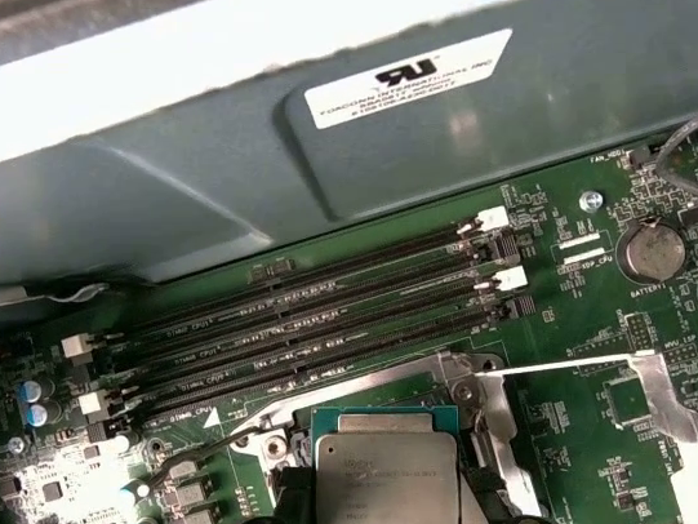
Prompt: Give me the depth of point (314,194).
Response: Approx. 12.8 centimetres

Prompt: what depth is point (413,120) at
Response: Approx. 9.6 centimetres

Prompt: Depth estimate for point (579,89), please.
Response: Approx. 10.9 centimetres

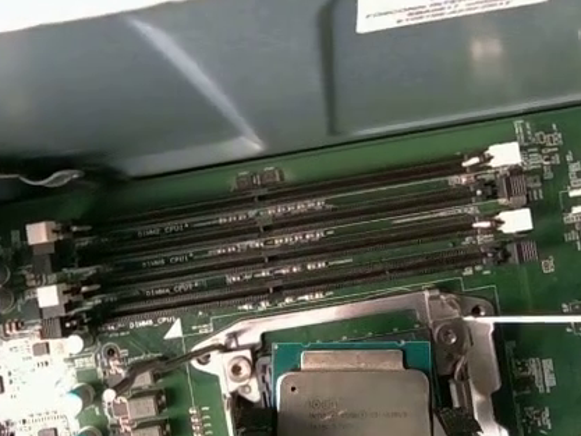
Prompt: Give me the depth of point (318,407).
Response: Approx. 14.8 centimetres

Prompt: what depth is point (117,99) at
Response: Approx. 10.9 centimetres

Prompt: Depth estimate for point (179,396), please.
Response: Approx. 19.0 centimetres

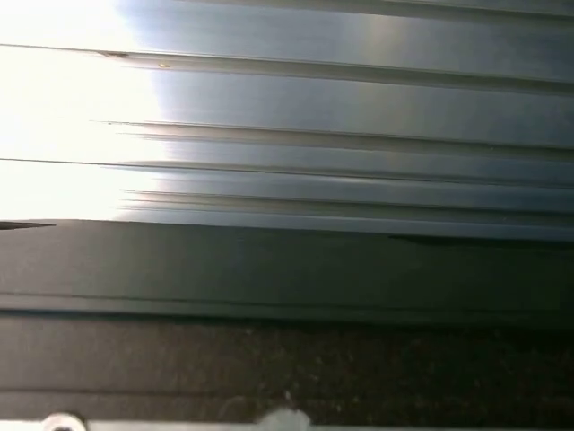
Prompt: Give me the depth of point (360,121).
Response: Approx. 20.3 centimetres

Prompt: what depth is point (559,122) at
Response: Approx. 20.8 centimetres

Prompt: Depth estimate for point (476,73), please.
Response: Approx. 20.4 centimetres

